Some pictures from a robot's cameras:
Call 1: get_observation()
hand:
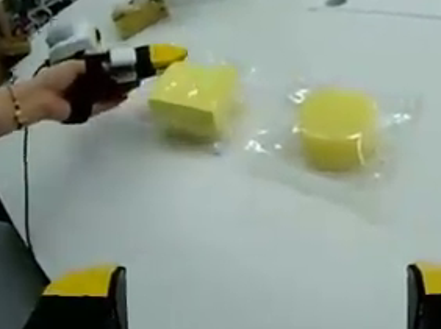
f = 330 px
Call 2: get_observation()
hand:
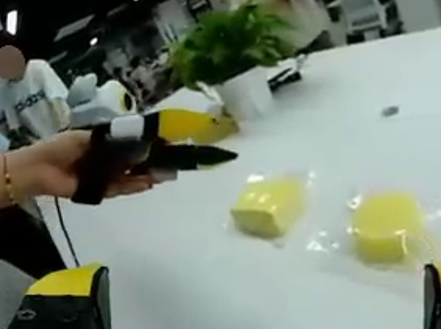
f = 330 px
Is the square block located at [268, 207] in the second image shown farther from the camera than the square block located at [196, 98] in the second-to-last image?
Yes
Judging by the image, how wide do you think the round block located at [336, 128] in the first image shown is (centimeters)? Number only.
7.3
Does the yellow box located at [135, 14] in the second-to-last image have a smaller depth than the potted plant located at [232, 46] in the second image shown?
Yes
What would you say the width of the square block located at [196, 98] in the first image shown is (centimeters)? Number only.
11.3
